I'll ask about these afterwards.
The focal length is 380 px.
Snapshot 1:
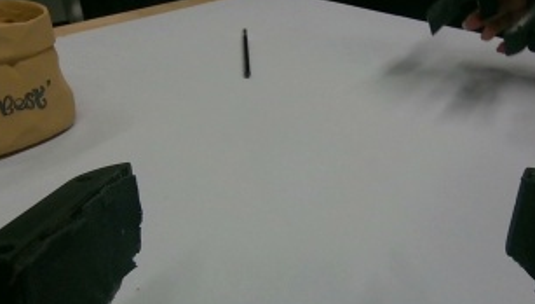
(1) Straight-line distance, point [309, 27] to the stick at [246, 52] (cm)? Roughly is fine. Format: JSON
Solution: {"answer_cm": 15}
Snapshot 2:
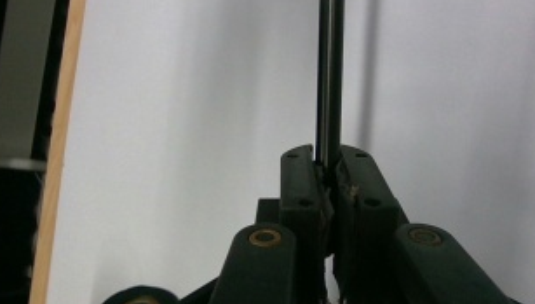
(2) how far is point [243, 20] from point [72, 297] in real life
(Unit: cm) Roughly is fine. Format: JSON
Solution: {"answer_cm": 29}
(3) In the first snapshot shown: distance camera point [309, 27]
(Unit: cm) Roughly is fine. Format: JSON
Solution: {"answer_cm": 53}
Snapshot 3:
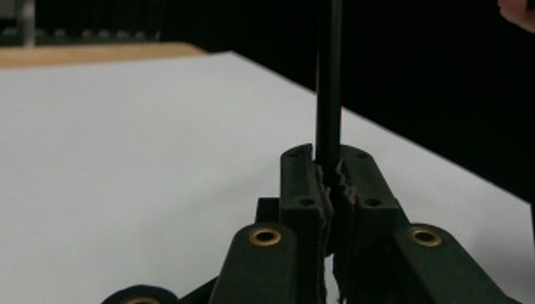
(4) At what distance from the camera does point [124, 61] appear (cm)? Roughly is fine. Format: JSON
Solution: {"answer_cm": 48}
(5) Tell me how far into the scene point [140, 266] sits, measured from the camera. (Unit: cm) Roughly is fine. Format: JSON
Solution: {"answer_cm": 22}
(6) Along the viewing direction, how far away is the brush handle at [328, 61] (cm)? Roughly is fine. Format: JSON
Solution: {"answer_cm": 10}
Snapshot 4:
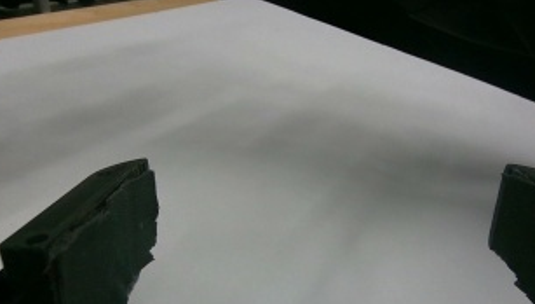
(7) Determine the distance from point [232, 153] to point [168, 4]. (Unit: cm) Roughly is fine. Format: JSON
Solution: {"answer_cm": 40}
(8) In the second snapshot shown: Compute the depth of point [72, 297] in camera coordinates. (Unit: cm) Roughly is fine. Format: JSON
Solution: {"answer_cm": 35}
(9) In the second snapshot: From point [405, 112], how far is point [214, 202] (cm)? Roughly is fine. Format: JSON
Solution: {"answer_cm": 12}
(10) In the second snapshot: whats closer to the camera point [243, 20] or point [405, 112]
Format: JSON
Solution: {"answer": "point [405, 112]"}
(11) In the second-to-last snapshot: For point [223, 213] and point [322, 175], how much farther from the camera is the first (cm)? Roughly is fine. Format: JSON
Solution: {"answer_cm": 18}
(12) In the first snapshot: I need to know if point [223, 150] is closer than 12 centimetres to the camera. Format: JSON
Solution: {"answer": false}
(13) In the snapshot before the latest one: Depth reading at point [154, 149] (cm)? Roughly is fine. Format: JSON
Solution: {"answer_cm": 33}
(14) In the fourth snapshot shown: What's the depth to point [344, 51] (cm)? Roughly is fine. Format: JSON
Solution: {"answer_cm": 52}
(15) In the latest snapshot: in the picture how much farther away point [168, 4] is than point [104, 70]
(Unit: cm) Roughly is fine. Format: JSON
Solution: {"answer_cm": 24}
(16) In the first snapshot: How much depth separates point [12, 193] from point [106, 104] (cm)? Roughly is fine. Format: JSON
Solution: {"answer_cm": 9}
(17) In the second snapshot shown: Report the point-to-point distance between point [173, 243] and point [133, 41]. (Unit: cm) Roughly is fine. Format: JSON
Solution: {"answer_cm": 17}
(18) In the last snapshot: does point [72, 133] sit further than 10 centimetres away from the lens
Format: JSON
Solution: {"answer": true}
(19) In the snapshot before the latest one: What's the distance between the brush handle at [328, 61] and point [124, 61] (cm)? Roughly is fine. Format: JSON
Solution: {"answer_cm": 43}
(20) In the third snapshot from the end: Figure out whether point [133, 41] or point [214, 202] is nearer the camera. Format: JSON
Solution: {"answer": "point [214, 202]"}
